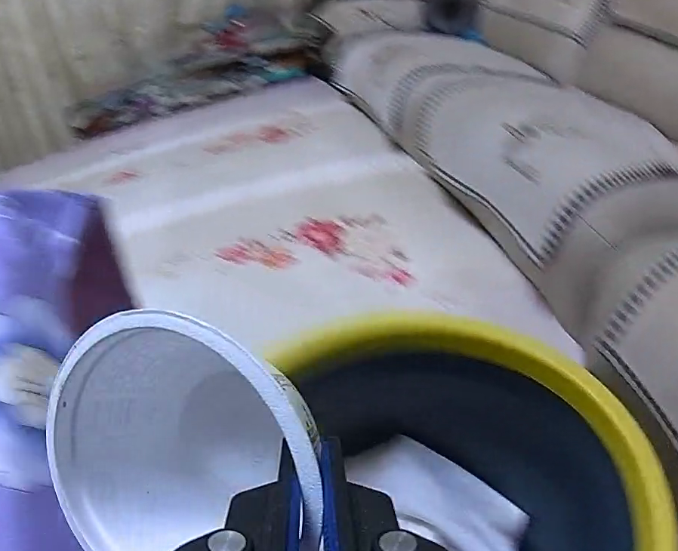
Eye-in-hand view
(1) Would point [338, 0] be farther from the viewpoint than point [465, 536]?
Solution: Yep
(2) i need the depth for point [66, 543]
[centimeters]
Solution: The camera is 13.3 centimeters from point [66, 543].
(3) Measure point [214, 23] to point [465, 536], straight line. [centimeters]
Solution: They're about 269.5 centimeters apart.
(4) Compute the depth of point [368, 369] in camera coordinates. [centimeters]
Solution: Point [368, 369] sits about 24.4 centimeters away.
